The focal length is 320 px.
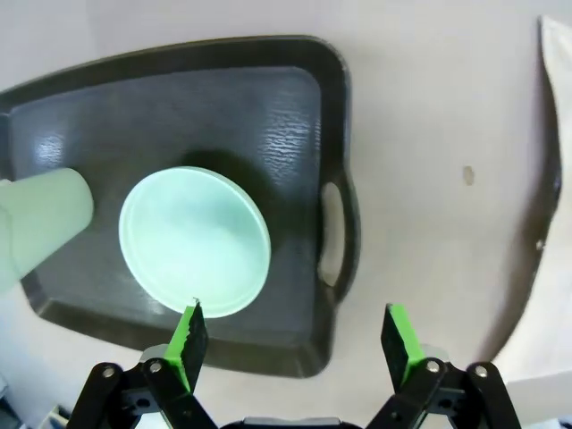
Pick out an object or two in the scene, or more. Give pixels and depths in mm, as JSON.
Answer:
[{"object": "green bowl", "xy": [195, 239], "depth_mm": 238}]

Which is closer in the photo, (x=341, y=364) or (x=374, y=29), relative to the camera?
(x=374, y=29)

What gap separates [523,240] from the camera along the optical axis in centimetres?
23.5

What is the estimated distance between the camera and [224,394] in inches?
13.92

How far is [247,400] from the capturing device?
352mm

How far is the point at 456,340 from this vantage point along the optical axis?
0.280 meters

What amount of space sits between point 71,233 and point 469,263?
1.175 feet

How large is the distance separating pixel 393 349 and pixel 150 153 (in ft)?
0.772

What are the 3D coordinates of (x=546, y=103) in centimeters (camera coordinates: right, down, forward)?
(21.3, -9.7, 19.2)

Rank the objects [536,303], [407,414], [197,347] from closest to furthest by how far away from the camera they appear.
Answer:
[407,414], [197,347], [536,303]

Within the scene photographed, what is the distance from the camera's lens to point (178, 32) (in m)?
0.217

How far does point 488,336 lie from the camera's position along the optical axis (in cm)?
27.3

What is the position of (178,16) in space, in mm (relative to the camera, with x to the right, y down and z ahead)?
(-87, -163, 213)

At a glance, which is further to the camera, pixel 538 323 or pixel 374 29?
pixel 538 323

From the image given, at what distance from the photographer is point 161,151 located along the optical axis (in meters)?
0.252

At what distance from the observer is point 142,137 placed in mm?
250

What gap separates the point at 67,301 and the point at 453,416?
0.422m

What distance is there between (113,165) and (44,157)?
0.102 meters
